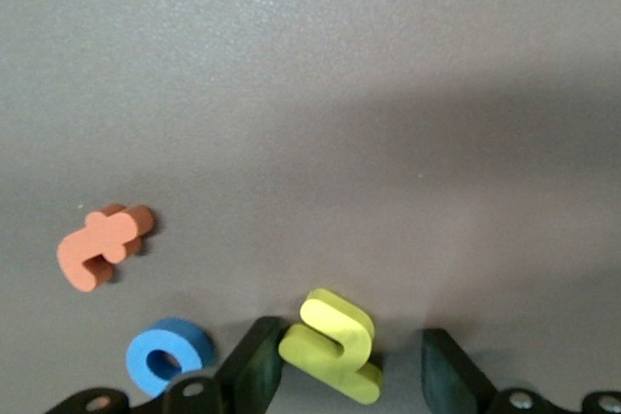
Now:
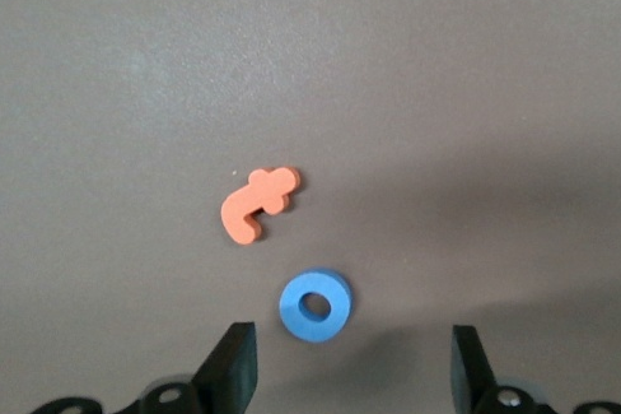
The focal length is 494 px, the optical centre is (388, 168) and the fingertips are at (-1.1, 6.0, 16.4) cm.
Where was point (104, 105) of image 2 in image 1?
out of view
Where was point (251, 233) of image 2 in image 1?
[92, 280]
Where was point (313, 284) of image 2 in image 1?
[161, 342]
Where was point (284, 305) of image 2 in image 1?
[130, 361]
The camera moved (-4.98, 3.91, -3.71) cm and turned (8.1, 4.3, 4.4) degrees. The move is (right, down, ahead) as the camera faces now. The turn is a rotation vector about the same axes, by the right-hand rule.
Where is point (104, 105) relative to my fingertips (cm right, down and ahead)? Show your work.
In image 1: out of view, so can't triangulate
Depth by eye ≈ 17.7 cm
Right of the camera = (x - centre x) × depth / focal length = (104 - 388) × 17.7 / 494 = -10.2 cm
Down from the camera = (y - centre y) × depth / focal length = (105 - 168) × 17.7 / 494 = -2.3 cm
Offset = (right, down, depth) - fingertips = (-10.2, -2.3, 17.7) - (-1.1, 6.0, 16.4) = (-9.1, -8.3, 1.3) cm
Between the fingers? no
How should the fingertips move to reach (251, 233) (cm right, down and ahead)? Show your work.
In image 1: (92, 280)
Lens distortion: small
Without the rotation = (92, 280) rotated by (-8.1, -4.3, -4.4) degrees = (36, 391)
Shift in x = 36 - 251 = -215 px
Pixels from centre = 36 - 388 = -352 px
Depth = (focal length × move right - pixels from centre × move ahead) / shift = (494 × (-4.98) - (-352) × (-3.71)) / (-215) = (-2460.12 - 1305.92) / (-215) = -3766.04 / (-215) = 17.5 cm
Right of the camera = (x - centre x) × depth / focal length = (251 - 388) × 17.5 / 494 = -4.9 cm
Down from the camera = (y - centre y) × depth / focal length = (233 - 168) × 17.5 / 494 = 2.3 cm
Offset = (right, down, depth) - fingertips = (-4.9, 2.3, 17.5) - (-1.1, 6.0, 16.4) = (-3.8, -3.7, 1.1) cm
Between the fingers? no
